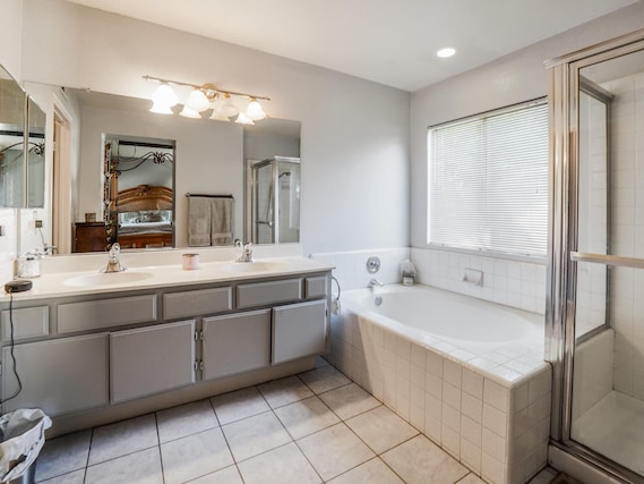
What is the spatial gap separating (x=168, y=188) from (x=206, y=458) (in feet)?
5.54

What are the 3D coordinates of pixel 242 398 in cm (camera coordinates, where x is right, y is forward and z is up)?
(-53, 224, -104)

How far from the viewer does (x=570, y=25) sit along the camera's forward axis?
2.19m

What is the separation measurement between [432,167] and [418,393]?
7.23 feet

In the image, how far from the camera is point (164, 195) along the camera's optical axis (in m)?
2.35

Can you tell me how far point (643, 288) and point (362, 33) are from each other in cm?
233

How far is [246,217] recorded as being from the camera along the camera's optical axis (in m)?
2.63

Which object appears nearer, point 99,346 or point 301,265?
point 99,346

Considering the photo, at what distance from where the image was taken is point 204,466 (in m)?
1.64

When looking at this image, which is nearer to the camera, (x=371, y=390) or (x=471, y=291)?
(x=371, y=390)

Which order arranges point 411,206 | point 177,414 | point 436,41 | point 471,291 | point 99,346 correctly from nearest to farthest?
1. point 99,346
2. point 177,414
3. point 436,41
4. point 471,291
5. point 411,206

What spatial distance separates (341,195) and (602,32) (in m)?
2.08

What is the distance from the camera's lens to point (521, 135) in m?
2.56

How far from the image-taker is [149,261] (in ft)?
7.68

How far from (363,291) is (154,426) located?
6.21 feet

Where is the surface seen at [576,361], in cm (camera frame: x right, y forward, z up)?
(130, 168, -61)

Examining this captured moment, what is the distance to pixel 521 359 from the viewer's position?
67.1 inches

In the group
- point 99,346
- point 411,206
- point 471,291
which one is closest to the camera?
point 99,346

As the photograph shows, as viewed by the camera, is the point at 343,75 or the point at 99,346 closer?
the point at 99,346

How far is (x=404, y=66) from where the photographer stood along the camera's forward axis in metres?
2.84

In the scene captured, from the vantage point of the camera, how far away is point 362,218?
3.21 m

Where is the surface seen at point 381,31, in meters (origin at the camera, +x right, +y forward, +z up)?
(0.42, 2.33, 1.48)

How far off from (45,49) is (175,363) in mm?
2033
